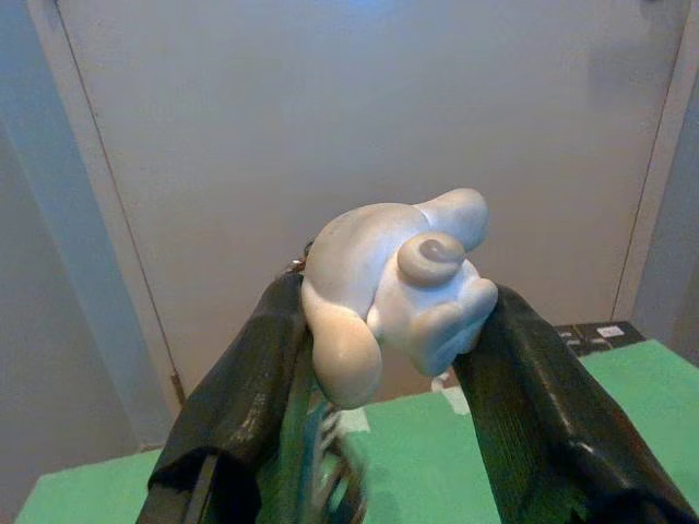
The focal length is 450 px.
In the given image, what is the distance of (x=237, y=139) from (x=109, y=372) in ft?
1.748

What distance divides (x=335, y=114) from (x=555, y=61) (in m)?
0.341

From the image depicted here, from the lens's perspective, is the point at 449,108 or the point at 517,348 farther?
the point at 449,108

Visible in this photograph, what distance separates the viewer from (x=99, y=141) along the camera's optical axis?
678mm

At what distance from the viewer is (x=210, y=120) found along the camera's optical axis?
672mm

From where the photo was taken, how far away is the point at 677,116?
2.337 feet

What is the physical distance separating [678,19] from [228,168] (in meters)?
0.712

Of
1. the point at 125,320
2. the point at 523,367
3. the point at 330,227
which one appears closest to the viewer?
the point at 523,367

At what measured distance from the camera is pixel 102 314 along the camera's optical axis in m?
0.821

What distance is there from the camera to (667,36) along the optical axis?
656 millimetres

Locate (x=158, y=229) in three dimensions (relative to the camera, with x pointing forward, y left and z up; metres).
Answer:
(0.753, 0.325, 0.062)

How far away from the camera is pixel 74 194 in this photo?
0.713 meters

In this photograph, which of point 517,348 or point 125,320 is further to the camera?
point 125,320

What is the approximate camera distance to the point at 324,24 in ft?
2.022

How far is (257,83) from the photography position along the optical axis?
649 millimetres

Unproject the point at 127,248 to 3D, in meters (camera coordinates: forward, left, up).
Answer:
(0.761, 0.383, 0.031)

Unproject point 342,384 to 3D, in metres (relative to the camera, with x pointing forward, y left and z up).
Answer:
(0.078, 0.001, -0.021)

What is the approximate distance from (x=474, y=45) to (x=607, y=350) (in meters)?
0.458

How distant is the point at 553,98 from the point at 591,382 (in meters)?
0.737

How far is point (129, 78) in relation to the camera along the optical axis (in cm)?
63.8

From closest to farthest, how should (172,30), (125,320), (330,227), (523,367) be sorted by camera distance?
1. (523,367)
2. (330,227)
3. (172,30)
4. (125,320)

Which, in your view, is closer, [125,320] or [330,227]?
[330,227]
